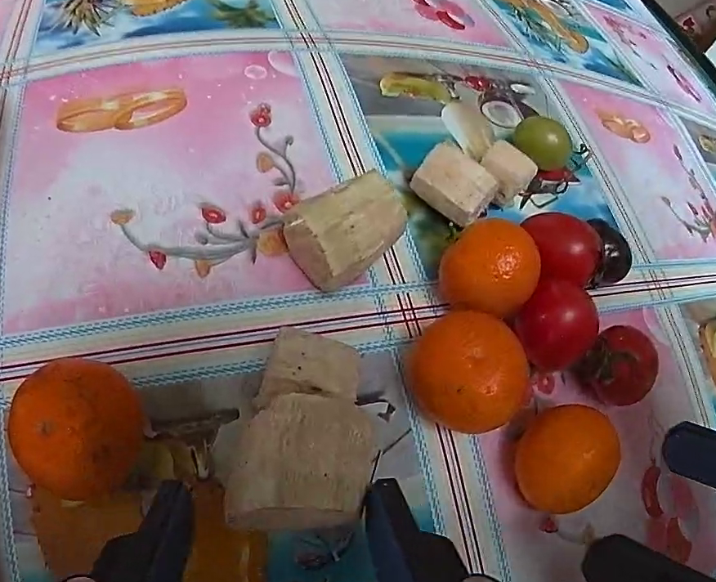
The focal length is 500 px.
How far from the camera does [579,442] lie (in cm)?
13.3

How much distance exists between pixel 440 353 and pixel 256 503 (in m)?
0.065

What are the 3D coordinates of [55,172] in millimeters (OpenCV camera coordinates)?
(-109, -48, 159)

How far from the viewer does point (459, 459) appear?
15.1 cm

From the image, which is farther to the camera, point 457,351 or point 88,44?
point 88,44

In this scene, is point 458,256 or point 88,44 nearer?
point 458,256

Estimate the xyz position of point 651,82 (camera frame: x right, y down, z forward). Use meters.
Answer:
(0.251, -0.181, 0.347)

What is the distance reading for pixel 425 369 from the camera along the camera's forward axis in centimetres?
13.9

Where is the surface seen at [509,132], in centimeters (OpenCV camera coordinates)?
(7.7, -8.0, 23.6)

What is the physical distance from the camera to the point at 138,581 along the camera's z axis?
0.222 ft

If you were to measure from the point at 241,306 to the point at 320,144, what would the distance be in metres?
0.080

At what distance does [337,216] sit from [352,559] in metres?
0.099

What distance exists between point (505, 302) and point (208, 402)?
9.6 cm

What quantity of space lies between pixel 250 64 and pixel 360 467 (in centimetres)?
18.0

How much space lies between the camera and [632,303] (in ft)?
0.685

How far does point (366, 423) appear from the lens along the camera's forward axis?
0.384ft

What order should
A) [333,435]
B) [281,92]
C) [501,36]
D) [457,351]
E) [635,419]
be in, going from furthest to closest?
1. [501,36]
2. [281,92]
3. [635,419]
4. [457,351]
5. [333,435]

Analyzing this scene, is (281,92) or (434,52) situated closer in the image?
(281,92)

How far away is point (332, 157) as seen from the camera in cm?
19.5

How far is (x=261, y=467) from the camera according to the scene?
104 mm

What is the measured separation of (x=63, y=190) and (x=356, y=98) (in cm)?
12.9

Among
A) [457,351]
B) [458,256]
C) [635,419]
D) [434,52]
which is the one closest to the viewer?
[457,351]

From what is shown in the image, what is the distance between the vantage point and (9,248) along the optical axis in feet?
0.462
